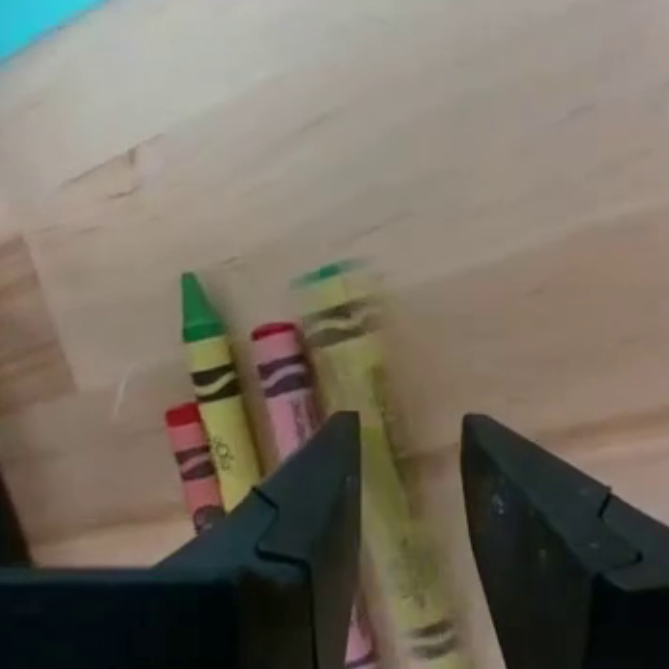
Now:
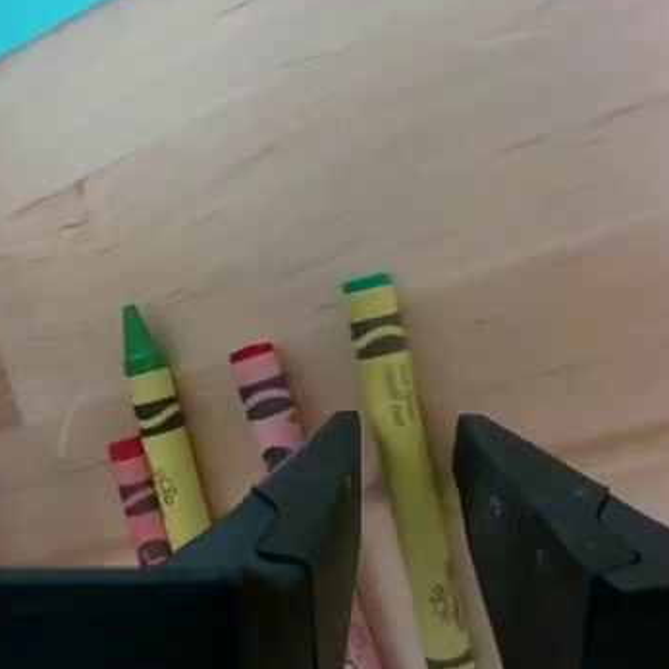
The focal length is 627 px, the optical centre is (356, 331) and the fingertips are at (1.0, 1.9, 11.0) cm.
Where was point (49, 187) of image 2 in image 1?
[96, 160]
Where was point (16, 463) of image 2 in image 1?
[71, 428]
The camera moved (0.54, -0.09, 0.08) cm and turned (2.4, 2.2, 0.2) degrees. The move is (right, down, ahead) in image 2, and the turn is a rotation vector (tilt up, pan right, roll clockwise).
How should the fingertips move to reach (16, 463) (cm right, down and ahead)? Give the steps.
In image 1: (71, 428)
Lens distortion: small, but the point shifts too little to triangulate reliably
Estimated depth: about 14.0 cm
Right of the camera = (x - centre x) * depth / focal length = (16 - 356) * 14.0 / 627 = -7.6 cm
Down from the camera = (y - centre y) * depth / focal length = (463 - 331) * 14.0 / 627 = 2.9 cm
From the fingertips = (right, down, depth) - fingertips = (-7.6, 2.9, 14.0) - (1.0, 1.9, 11.0) = (-8.6, 1.0, 3.0) cm
Between the fingers? no
